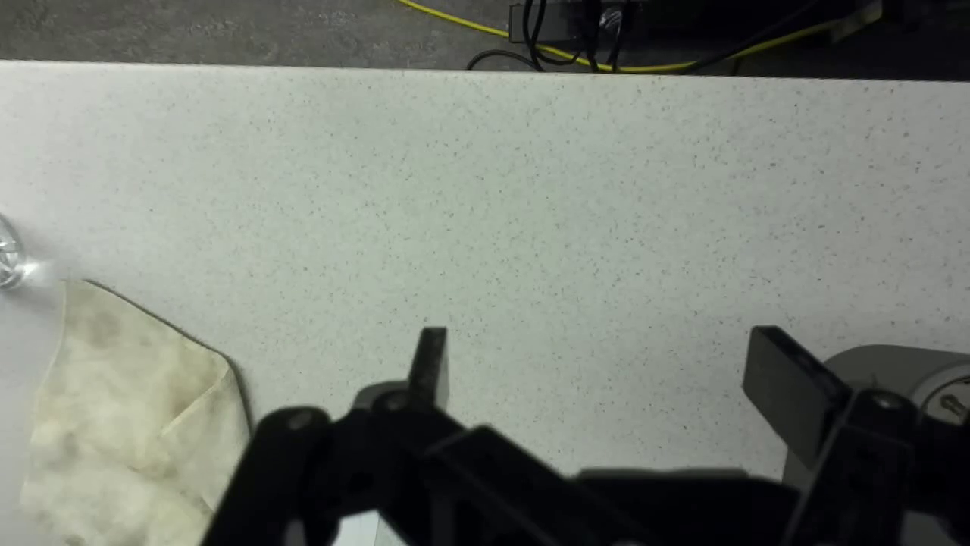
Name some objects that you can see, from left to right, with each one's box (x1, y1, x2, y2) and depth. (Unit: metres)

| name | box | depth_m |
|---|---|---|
| clear glass | [0, 216, 25, 289] | 0.524 |
| beige cloth | [21, 281, 249, 546] | 0.522 |

